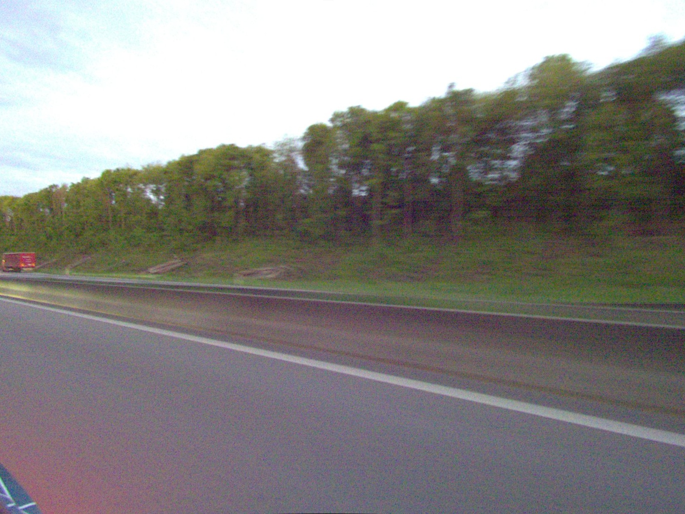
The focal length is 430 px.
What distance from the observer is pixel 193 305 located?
9735mm

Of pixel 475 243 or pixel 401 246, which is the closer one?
pixel 475 243

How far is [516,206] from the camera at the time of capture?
65044mm

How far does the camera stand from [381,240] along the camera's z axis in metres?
70.1

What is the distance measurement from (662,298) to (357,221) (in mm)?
59085

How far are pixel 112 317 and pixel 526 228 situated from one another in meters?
57.5

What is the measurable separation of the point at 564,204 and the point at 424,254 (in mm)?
18358

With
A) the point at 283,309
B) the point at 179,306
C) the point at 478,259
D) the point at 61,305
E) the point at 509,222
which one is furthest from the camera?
the point at 509,222

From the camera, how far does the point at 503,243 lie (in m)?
55.9

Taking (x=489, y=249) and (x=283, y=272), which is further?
(x=283, y=272)

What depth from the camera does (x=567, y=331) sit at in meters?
4.85

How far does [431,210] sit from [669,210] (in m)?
29.5

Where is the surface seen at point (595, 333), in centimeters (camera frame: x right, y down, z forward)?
(272, 80, 466)

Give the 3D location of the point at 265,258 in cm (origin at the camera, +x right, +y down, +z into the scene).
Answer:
(-1426, 20, 7873)

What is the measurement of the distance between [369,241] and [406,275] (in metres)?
17.9

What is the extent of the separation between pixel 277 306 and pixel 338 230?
68.9 metres

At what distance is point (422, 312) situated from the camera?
19.7 ft

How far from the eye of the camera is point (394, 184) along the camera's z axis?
7092cm

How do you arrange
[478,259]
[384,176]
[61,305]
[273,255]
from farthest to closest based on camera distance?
[273,255] → [384,176] → [478,259] → [61,305]

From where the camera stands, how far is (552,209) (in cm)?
5669

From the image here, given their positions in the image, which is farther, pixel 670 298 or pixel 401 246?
pixel 401 246

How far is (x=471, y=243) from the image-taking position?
187 ft

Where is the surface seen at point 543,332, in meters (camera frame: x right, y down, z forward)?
(2.33, 0.85, 5.01)
